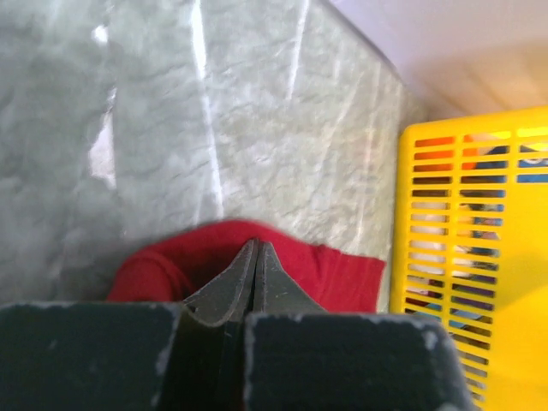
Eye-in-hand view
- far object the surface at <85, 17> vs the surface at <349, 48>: The surface at <349, 48>.
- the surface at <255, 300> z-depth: 3 in.
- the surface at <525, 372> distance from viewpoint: 13 in.
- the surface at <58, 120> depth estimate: 3 in.
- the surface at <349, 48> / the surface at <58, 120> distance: 9 in.
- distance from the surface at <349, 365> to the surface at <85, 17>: 4 in.
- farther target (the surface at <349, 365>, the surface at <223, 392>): The surface at <223, 392>.
